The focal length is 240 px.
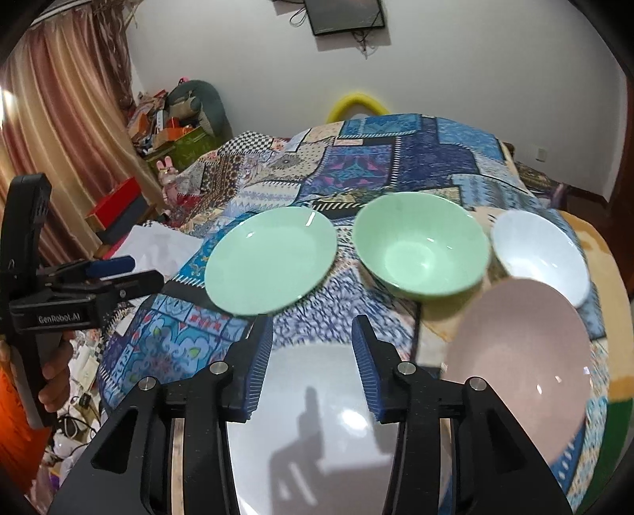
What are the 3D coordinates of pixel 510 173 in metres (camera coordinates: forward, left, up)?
(0.406, -0.475, 0.214)

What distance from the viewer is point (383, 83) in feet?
3.474

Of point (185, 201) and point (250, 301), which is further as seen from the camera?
point (185, 201)

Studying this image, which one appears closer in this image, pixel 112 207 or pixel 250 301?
pixel 250 301

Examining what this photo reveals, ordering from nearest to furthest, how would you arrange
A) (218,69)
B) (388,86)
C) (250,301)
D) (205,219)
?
(250,301) < (205,219) < (388,86) < (218,69)

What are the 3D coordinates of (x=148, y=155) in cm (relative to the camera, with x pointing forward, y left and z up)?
(126.8, 108.6, 72.6)

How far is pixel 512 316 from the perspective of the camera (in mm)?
151

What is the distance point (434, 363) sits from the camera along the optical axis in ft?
0.574

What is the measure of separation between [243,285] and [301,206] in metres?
0.162

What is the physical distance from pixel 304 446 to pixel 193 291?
25.0 centimetres

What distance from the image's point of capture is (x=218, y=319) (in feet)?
0.903

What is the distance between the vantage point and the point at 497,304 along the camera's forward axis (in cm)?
15.0

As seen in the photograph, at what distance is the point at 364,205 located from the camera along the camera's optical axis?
1.091 feet

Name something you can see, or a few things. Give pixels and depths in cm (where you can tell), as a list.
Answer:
- pink bowl (519, 372)
- green plate (270, 260): 32.3 cm
- white plate (317, 428): 16.5 cm

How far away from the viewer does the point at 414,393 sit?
62 millimetres

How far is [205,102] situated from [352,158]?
1.296m

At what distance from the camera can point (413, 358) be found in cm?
18.2

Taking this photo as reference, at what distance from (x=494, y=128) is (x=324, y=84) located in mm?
1064
